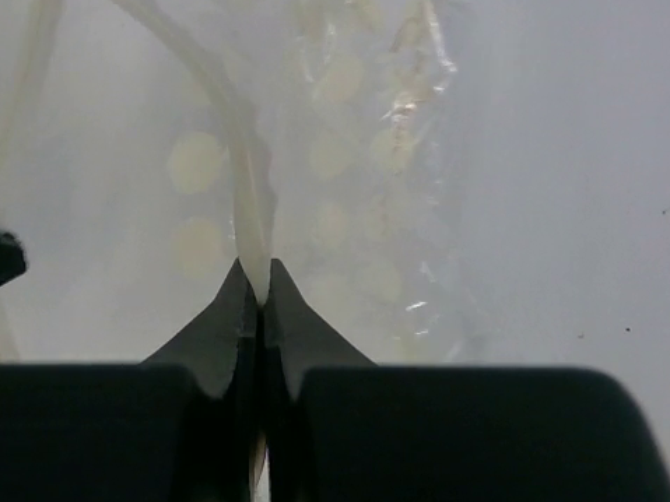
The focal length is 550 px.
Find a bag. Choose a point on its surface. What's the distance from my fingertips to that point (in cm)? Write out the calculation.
Where the fingertips would meet: at (259, 271), depth ≈ 14.9 cm
Bag: at (230, 95), depth ≈ 45.1 cm
Ahead = object depth - fingertip depth = 45.1 - 14.9 = 30.2 cm
Right of the fingertips ≈ -2.8 cm
Down from the fingertips ≈ -10.5 cm
Distance = √(ahead² + right² + down²) = √(30.2² + (-2.8)² + (-10.5)²) = 32.1 cm
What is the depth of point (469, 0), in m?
0.463
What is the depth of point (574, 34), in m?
0.457
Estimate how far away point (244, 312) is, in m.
0.103
